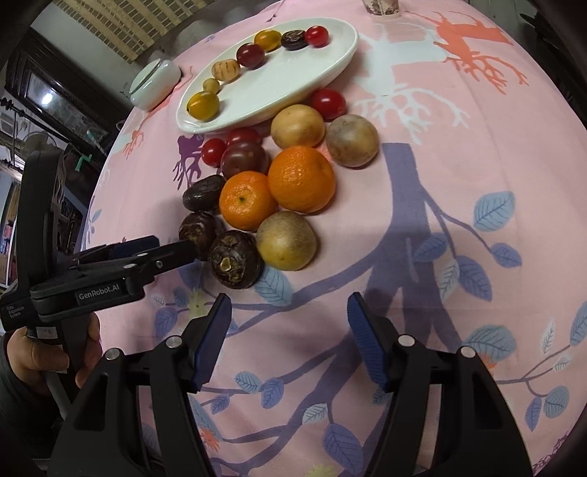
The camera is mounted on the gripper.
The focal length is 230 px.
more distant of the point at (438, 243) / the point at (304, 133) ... the point at (304, 133)
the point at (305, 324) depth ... 0.146 m
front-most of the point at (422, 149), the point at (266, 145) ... the point at (422, 149)
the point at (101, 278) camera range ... 0.091 m
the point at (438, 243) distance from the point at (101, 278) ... 0.204 m
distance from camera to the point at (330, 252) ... 0.154 m
